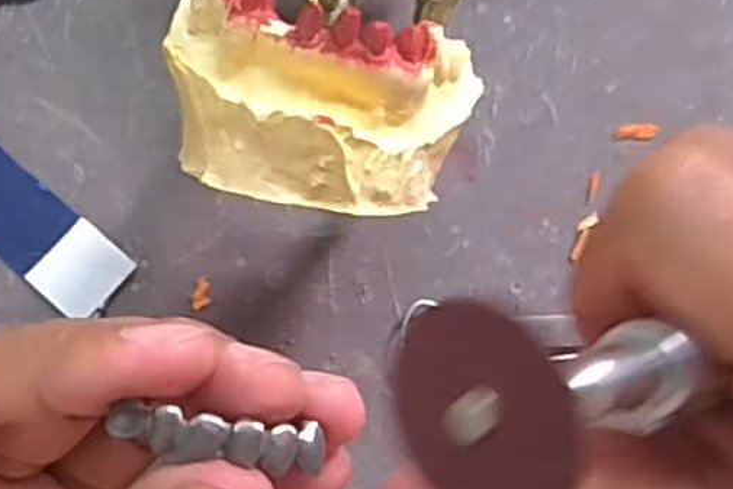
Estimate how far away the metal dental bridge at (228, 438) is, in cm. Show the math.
Endpoints: (104, 428), (327, 454)
Actual size ≈ 3.2 cm
Apparent size = √((327 − 104)² + (454 − 428)²) = 225 px
Focal length ≈ 880 px
Depth = focal length × actual size ÷ apparent size = 880 × 3.2 ÷ 225 = 12.5 cm
